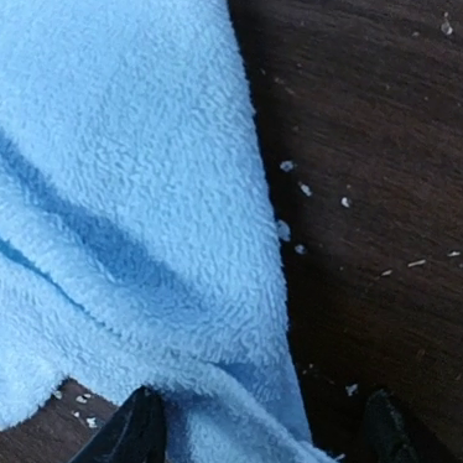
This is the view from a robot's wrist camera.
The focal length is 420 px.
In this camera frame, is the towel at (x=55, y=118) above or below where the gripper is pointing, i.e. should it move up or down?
I'd say up.
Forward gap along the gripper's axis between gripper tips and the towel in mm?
That'd be 41 mm.
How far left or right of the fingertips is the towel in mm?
I'd say 57 mm to the left.
